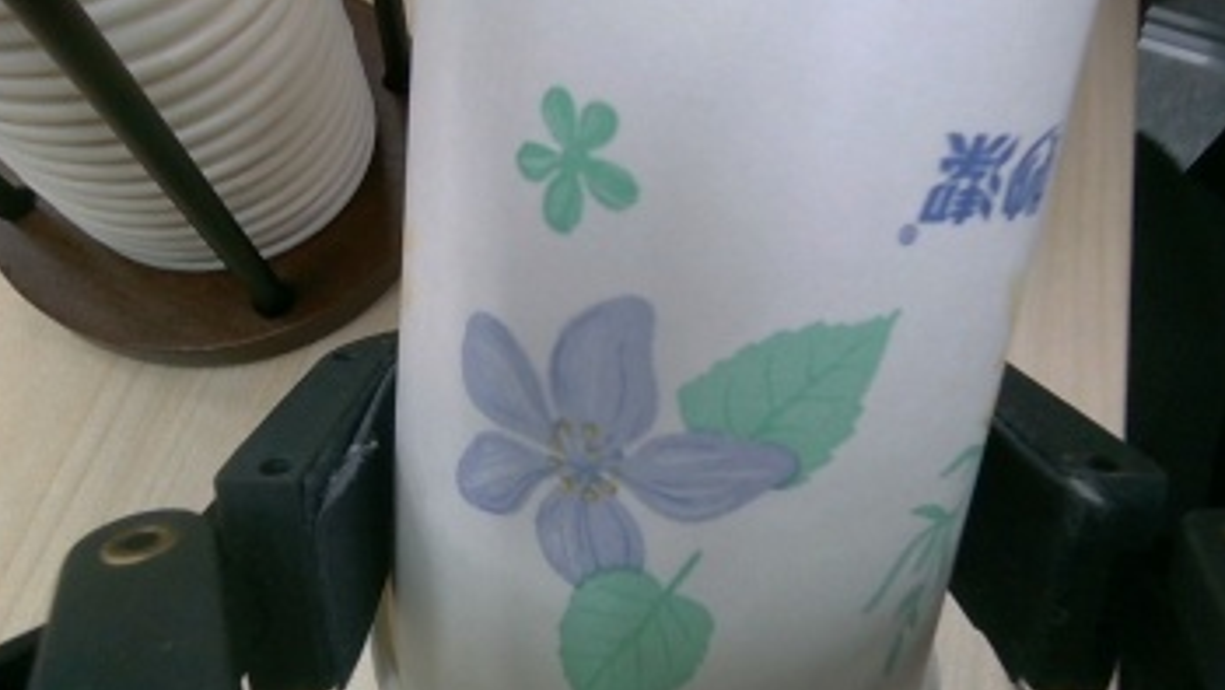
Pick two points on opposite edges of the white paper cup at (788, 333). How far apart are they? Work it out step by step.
Real size: about 4.6 cm
Edges: (404, 313), (1005, 345)
Size in pixels = sqrt((1005 - 404)^2 + (345 - 313)^2) = 602 px
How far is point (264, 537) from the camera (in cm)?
6.2
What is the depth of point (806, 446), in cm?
5.0
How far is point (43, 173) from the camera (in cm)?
13.6
